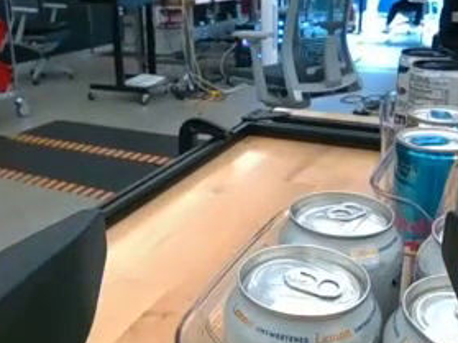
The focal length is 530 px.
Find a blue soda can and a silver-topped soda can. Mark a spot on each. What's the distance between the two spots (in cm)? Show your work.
Blue soda can: at (434, 176), depth ≈ 34.4 cm
Silver-topped soda can: at (342, 222), depth ≈ 26.4 cm
Difference across the image ≈ 7.7 cm
Depth difference = 34.4 − 26.4 = 8.0 cm
Distance = √(difference across the image² + depth difference²) = √(7.7² + 8.0²) = 11.1 cm
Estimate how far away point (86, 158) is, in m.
3.52
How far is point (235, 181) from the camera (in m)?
0.65
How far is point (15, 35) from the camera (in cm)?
493.8
